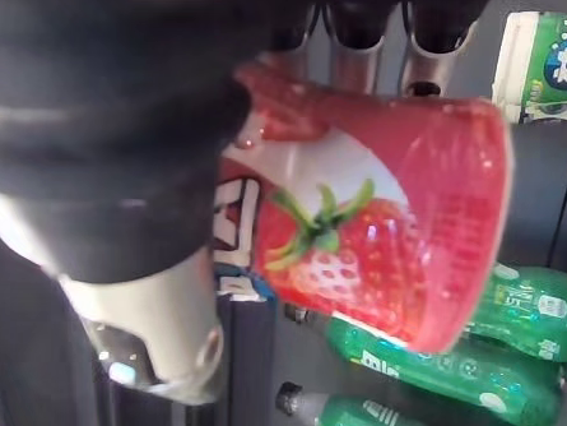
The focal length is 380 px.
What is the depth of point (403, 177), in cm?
8.5
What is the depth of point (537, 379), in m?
0.33
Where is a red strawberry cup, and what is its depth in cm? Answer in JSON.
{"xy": [367, 207], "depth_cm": 8.6}
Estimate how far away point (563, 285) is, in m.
0.31
